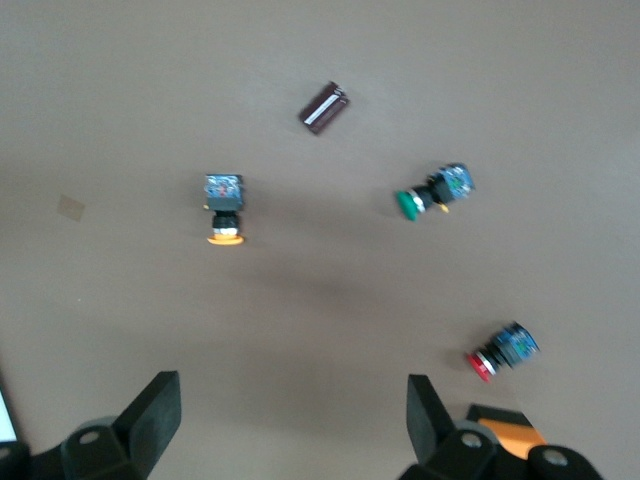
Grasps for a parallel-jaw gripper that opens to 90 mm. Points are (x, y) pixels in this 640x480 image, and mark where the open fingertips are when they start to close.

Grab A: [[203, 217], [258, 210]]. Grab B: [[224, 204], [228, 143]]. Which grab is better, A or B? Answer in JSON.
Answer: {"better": "A", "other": "finger_hits_object"}

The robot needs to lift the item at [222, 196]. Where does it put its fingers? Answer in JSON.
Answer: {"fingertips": [[205, 208], [253, 206]]}

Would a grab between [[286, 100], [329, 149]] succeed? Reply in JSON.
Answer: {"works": true}

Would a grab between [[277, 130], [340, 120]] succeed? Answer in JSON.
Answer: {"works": false, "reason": "slips"}

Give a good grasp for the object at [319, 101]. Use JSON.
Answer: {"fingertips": [[307, 92], [340, 127]]}

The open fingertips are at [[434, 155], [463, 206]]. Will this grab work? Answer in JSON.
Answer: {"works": true}

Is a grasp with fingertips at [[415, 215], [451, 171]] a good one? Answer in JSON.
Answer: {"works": false, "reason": "too_narrow"}

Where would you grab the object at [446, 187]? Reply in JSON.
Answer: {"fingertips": [[421, 169], [445, 217]]}

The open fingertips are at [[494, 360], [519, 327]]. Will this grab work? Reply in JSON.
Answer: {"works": false, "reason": "too_narrow"}

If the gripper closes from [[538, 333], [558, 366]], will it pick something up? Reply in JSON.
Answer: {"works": false, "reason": "misses"}

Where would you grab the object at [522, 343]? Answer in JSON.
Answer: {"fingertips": [[484, 325], [513, 369]]}

